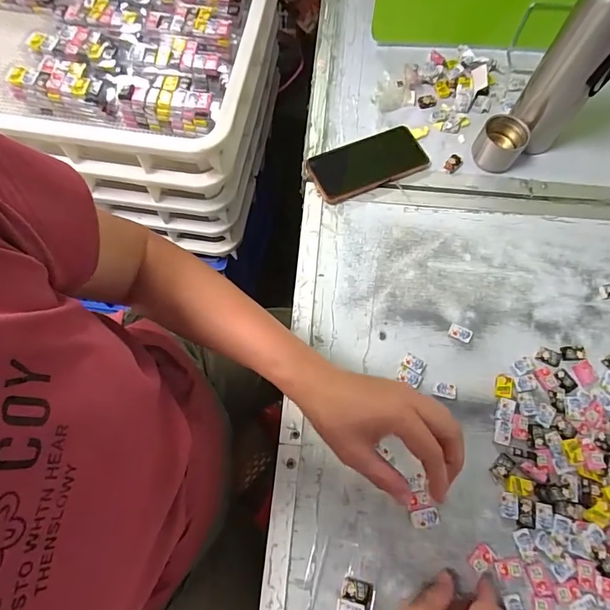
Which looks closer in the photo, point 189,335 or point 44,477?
point 44,477

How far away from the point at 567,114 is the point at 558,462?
435 mm

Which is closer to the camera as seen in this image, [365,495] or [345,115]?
[365,495]

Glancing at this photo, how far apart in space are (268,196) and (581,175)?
0.935m

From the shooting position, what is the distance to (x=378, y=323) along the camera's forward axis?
0.522m

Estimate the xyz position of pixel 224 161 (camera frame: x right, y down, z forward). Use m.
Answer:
(-0.108, -0.192, 0.556)

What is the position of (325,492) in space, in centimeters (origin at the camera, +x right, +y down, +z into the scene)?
(2.2, 20.3, 44.8)

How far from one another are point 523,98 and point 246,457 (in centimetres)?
65.7

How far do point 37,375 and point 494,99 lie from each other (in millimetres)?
699

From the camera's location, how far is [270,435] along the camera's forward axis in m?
0.635

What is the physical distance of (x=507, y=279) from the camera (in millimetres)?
543

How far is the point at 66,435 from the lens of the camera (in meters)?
0.234

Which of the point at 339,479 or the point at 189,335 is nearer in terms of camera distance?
the point at 189,335

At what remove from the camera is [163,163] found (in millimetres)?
583

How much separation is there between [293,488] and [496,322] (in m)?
0.317

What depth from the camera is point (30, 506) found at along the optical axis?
0.695 ft

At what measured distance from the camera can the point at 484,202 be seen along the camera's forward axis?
1.917 feet

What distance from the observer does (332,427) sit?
13.22 inches

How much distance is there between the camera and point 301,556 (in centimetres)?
42.7

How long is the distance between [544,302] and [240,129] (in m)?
0.470

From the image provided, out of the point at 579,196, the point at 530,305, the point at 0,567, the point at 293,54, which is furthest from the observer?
the point at 293,54

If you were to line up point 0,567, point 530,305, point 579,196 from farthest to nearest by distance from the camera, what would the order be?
point 579,196 → point 530,305 → point 0,567

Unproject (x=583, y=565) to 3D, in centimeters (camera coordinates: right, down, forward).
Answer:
(27.9, 26.1, 41.6)
